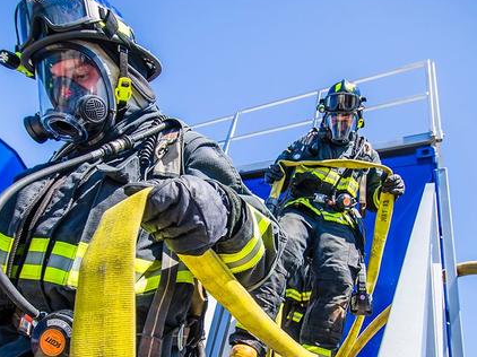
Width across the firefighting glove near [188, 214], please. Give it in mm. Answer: 154
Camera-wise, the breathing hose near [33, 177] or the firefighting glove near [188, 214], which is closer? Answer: firefighting glove
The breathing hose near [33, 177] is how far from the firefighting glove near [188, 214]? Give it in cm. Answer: 47.1
